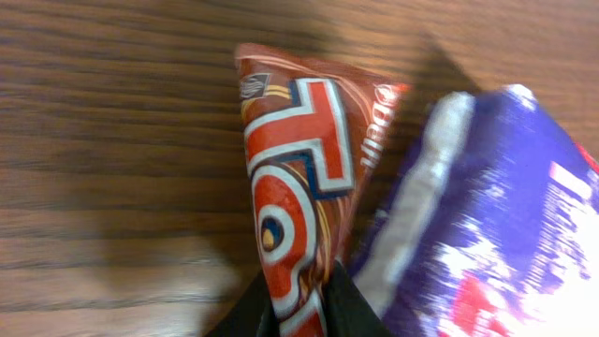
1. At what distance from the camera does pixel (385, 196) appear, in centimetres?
14.3 cm
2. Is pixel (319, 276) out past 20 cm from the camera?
no
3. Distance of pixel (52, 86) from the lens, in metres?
0.099 m
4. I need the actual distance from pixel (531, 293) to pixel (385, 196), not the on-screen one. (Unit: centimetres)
6.5 cm
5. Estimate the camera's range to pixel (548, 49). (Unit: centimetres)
18.3 cm
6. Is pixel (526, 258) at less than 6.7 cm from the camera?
no
